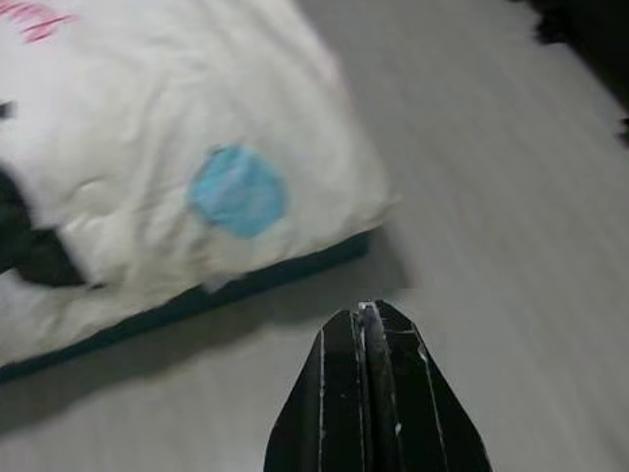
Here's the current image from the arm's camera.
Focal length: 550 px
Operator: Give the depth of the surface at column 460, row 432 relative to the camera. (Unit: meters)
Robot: ~0.071 meters
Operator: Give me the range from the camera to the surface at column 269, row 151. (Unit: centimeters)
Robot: ~52.7 centimeters
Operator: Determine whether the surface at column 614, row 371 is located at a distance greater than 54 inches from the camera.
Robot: No
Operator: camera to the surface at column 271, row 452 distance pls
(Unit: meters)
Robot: ~0.074 meters
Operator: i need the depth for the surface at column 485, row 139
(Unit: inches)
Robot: ~39.1 inches
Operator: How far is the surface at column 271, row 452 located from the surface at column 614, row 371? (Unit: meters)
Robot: ~0.858 meters
